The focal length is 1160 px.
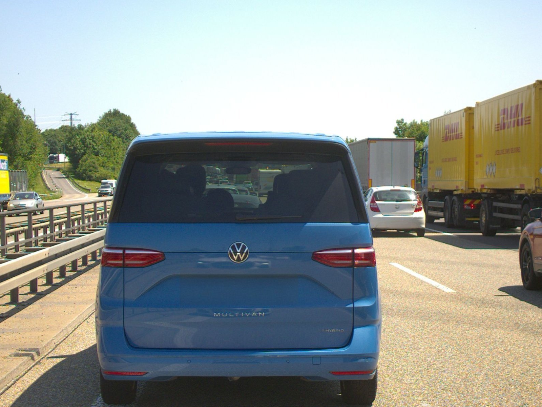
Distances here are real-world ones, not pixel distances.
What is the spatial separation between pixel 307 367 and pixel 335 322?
325 millimetres

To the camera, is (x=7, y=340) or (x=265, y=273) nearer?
(x=265, y=273)

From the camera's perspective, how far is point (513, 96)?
31.7 m

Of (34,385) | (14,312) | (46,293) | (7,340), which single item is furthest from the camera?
(46,293)

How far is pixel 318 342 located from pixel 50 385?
265 cm

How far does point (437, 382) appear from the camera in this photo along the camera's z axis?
360 inches

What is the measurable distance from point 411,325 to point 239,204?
562 centimetres

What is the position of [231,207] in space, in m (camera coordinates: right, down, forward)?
(-0.25, 0.03, 7.45)

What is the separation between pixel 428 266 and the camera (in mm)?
21742

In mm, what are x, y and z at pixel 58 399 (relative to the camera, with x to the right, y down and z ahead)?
(-1529, 1399, 8328)

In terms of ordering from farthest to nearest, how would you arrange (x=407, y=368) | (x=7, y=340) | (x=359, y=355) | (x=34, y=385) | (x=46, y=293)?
(x=46, y=293) → (x=7, y=340) → (x=407, y=368) → (x=34, y=385) → (x=359, y=355)

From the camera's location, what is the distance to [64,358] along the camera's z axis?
10.3 m

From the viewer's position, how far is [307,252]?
284 inches

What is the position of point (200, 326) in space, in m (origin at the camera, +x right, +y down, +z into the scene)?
(-0.44, 0.76, 7.18)

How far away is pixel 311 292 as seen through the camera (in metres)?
7.23

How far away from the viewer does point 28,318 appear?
41.4 ft

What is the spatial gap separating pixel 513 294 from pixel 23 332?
7.82m

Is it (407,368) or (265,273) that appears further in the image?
(407,368)

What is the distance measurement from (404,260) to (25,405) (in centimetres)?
1623

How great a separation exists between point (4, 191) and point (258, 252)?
6932cm

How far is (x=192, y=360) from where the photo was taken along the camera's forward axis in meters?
7.08

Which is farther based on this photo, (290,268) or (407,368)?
(407,368)

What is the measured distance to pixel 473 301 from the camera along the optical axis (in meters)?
15.6
